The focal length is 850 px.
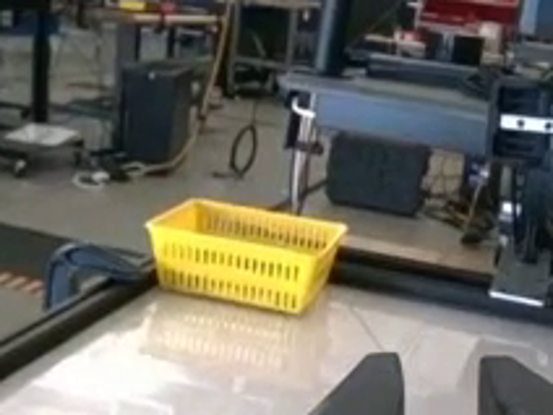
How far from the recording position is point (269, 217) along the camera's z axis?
31.57 inches

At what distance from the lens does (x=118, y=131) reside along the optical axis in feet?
14.87

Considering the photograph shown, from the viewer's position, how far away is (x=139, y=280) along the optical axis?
715 millimetres

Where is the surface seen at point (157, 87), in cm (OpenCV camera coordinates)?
(-59.2, -61.0, 445.4)

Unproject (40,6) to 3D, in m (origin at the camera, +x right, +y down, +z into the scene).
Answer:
(-1.172, -1.006, 4.449)

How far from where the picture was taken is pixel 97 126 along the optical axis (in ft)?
16.32

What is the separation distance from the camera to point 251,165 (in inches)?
185.23

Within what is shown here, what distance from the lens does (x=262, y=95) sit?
17.891 feet

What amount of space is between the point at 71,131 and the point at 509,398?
15.594 feet

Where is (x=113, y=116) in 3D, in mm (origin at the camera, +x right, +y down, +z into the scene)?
(-837, -473, 4572)

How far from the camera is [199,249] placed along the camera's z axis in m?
0.72

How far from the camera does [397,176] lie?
391.9 cm

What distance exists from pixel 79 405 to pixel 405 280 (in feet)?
1.14

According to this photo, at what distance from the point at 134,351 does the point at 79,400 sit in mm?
84

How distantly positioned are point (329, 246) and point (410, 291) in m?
0.10

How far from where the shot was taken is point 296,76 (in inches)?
46.49
